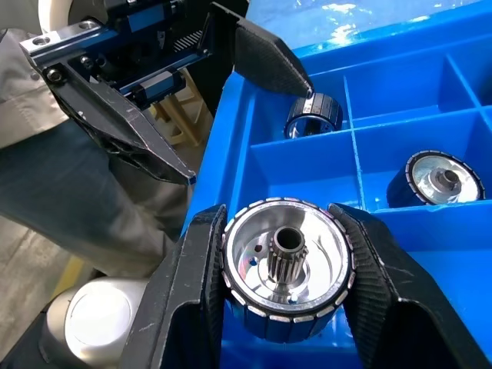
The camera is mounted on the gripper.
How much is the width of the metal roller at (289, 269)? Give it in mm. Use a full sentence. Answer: The true width of the metal roller at (289, 269) is 33 mm.
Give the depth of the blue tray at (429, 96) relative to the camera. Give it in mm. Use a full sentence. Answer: From the lens, the blue tray at (429, 96) is about 180 mm away.
